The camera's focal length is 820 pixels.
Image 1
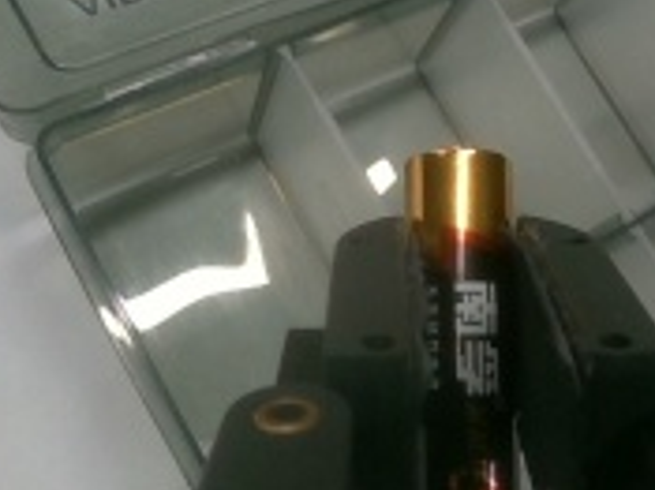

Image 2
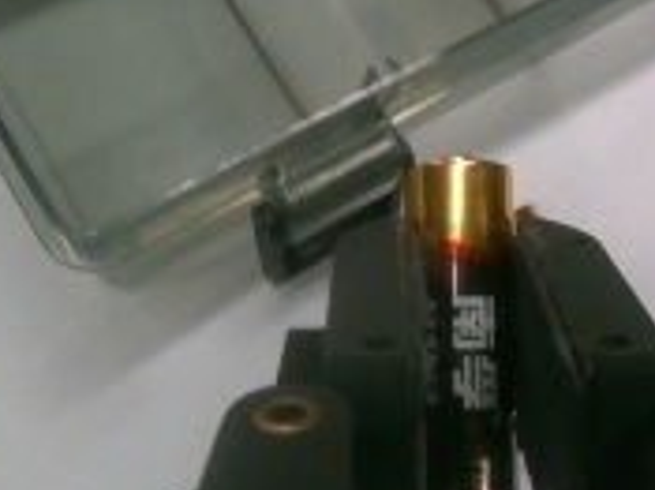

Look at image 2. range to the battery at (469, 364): 9.3 cm
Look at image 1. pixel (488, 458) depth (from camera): 9.1 cm
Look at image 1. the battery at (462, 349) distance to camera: 9.4 cm
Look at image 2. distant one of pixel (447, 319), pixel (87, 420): pixel (87, 420)
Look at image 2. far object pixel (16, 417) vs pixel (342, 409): pixel (16, 417)
